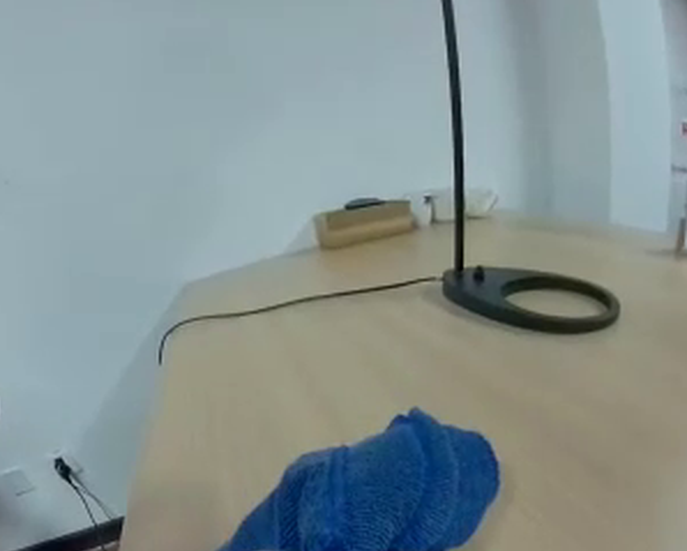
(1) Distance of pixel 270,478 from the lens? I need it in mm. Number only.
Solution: 182
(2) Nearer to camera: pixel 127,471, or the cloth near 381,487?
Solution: cloth near 381,487
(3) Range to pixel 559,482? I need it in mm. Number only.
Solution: 141
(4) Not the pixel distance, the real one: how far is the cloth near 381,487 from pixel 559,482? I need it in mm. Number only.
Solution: 117
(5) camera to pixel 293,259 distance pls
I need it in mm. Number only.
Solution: 858
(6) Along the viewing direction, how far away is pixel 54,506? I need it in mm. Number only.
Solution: 785
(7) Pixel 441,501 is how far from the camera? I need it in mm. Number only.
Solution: 101
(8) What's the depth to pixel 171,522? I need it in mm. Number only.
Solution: 156
